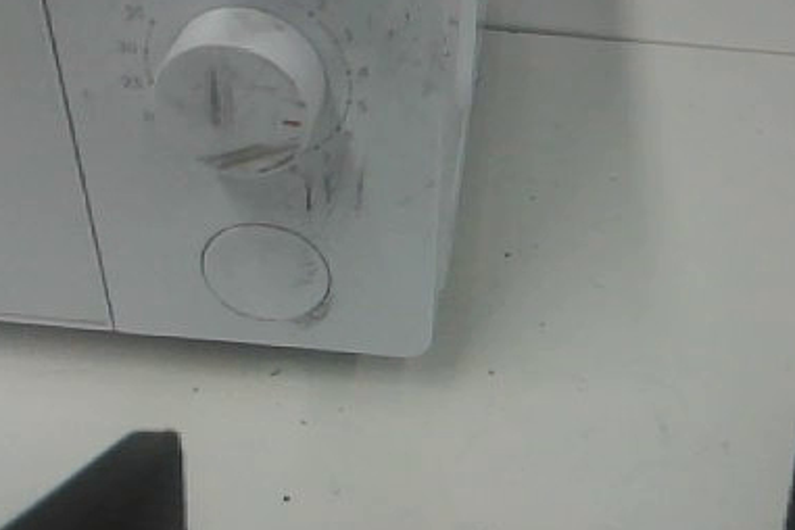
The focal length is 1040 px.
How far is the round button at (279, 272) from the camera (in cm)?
29.1
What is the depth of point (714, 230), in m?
0.40
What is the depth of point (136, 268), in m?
0.29
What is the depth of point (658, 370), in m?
0.34
